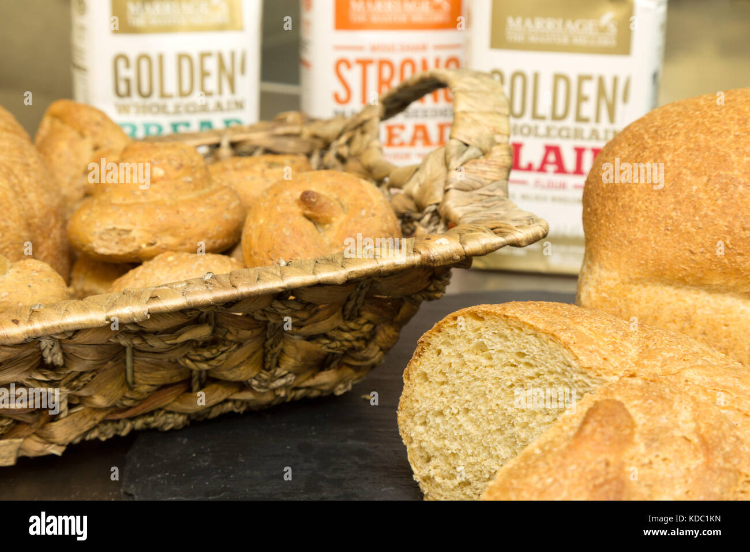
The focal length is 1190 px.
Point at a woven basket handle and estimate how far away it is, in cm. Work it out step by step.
Position in the image: (452, 164)
Endpoints: (357, 114), (546, 224)
Span in the image = sqrt((546 - 357)**2 + (224 - 114)**2) = 219 px
Real span ~ 11.0 cm
Depth = focal length * real span / span in the image = 1190 * 11.0 / 219 = 59.8 cm
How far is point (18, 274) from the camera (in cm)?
52.1
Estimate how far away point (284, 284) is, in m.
0.482
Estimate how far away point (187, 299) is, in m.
0.472
